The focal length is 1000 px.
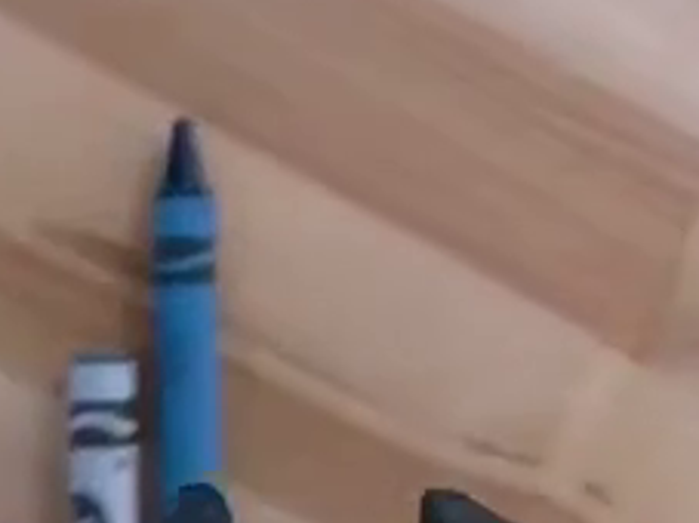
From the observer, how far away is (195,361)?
0.443ft

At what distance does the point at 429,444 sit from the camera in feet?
0.485

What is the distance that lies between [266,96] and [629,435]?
0.075 meters

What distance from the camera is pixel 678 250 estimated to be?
16.3 cm

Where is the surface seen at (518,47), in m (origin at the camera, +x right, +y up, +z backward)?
(0.025, 0.032, -0.159)

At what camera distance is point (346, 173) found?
0.488ft

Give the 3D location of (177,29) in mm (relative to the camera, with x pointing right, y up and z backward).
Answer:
(-25, 33, -144)

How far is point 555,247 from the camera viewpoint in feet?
0.515

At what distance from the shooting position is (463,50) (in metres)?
0.156

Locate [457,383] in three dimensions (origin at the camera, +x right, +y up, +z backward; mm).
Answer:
(16, -18, -150)

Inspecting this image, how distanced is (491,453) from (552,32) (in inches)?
2.56

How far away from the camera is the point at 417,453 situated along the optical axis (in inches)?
5.79

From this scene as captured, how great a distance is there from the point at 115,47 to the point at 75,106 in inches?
0.40

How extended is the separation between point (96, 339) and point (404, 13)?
0.066m

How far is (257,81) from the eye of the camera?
0.147 meters

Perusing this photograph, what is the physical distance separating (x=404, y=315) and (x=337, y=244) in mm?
14

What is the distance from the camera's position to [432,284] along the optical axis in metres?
0.151

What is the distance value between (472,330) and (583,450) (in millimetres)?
25
